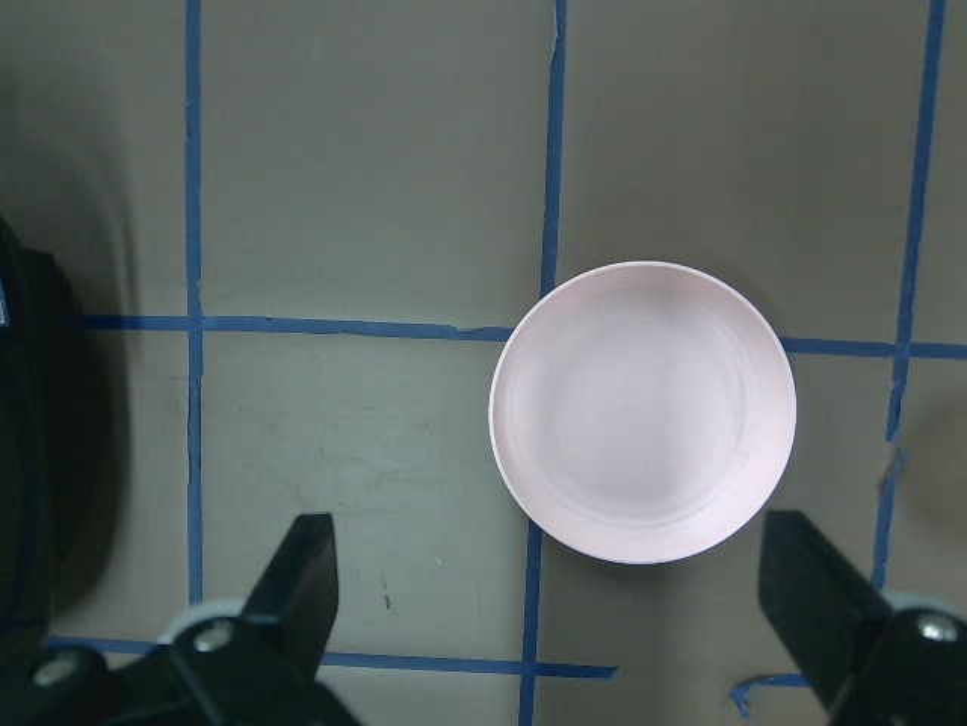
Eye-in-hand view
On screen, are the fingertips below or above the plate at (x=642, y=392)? below
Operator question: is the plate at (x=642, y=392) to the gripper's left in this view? no
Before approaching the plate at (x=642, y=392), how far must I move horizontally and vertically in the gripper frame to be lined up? 79 mm to the right, 47 mm down
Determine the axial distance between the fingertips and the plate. 310 mm
